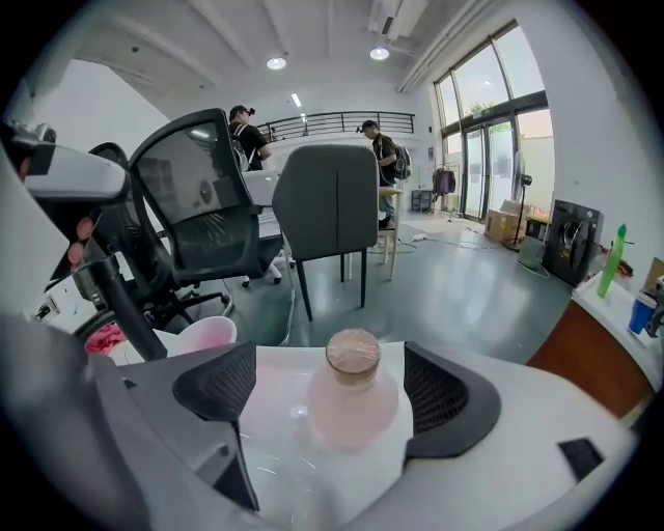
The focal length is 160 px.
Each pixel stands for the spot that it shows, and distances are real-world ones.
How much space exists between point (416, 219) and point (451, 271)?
230.1 centimetres

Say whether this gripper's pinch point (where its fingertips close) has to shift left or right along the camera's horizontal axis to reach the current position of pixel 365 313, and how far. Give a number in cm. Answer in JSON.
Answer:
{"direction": "right", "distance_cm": 20.9}

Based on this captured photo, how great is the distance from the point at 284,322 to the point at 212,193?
29.35 inches

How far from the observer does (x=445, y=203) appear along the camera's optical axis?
341.2 centimetres

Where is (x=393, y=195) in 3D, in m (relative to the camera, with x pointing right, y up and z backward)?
(0.412, 0.459, -0.933)

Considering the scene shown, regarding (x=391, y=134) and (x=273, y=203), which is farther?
(x=391, y=134)

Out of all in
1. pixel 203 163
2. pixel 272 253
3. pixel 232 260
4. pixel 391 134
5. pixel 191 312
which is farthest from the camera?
pixel 391 134

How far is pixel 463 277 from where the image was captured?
1.051 meters

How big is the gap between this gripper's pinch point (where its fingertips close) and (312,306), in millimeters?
896

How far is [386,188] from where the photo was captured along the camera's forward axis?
33.72 inches

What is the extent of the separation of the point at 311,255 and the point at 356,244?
194 millimetres

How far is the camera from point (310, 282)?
122.3 cm

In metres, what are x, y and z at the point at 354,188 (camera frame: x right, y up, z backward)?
(0.083, 0.270, -0.510)

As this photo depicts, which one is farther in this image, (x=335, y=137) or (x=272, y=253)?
(x=335, y=137)

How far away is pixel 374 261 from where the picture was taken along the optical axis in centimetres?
144.0

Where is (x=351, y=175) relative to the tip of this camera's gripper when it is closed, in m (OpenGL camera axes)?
(0.076, 0.356, -0.376)

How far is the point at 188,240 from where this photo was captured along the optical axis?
0.519m

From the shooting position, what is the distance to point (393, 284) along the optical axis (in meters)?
1.088

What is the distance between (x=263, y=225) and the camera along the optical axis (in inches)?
44.48

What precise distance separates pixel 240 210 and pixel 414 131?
5573mm

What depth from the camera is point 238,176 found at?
432 mm

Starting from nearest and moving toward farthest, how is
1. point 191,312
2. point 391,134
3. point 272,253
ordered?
point 272,253 → point 191,312 → point 391,134

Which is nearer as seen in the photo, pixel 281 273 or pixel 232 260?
pixel 232 260

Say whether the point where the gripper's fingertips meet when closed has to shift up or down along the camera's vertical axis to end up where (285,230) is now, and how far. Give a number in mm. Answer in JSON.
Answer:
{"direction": "up", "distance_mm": 185}

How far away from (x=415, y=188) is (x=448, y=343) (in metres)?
4.835

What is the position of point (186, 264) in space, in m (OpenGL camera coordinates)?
(-0.628, 0.003, -0.538)

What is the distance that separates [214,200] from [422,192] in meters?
4.816
